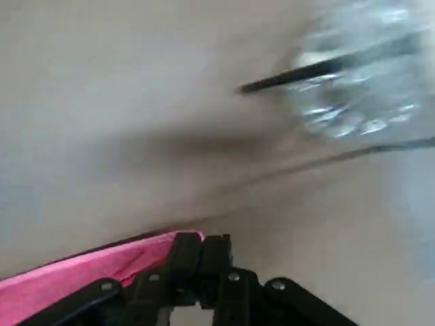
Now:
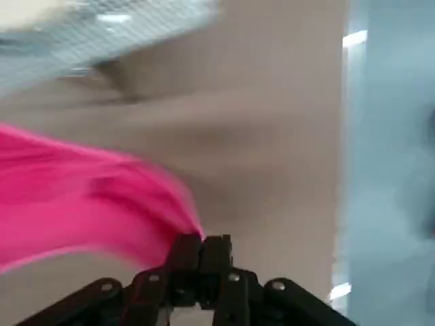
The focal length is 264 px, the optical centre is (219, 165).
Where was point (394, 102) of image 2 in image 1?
out of view
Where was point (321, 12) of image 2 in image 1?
out of view
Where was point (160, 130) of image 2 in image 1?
[396, 176]
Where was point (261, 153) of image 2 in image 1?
out of view
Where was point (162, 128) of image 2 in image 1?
[397, 174]
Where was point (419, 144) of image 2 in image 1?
out of view
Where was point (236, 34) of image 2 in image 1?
out of view
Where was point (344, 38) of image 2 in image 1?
out of view
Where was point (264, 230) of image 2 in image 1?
out of view
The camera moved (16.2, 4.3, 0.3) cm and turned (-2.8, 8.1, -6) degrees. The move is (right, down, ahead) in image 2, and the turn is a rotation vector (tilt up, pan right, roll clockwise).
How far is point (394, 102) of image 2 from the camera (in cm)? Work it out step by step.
In image 1: out of view, so can't triangulate
Depth ≈ 96.8 cm
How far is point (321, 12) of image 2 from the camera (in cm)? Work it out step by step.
In image 1: out of view, so can't triangulate
Depth ≈ 24.0 cm
